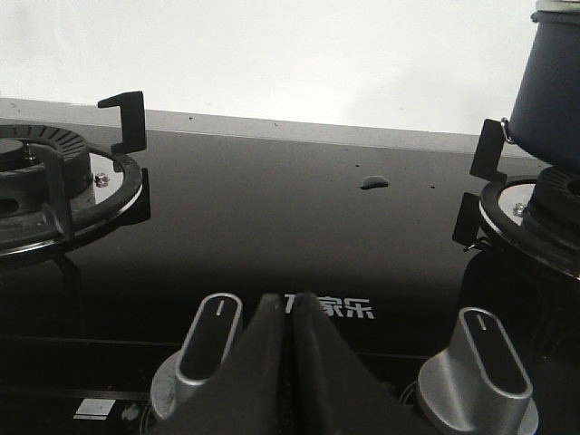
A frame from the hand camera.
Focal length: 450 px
camera depth of point (474, 380) (inches):
5.8
3D dist point (474, 380) to point (2, 231) (inches):
10.1
measured depth of point (48, 37) (inches):
20.0
farthest of point (72, 162) and point (187, 69):
point (187, 69)
camera range to point (2, 231) (inches):
10.3
straight-line distance point (141, 22) to point (187, 69) (inches):
2.7
point (245, 59) camera depth (inches):
20.7
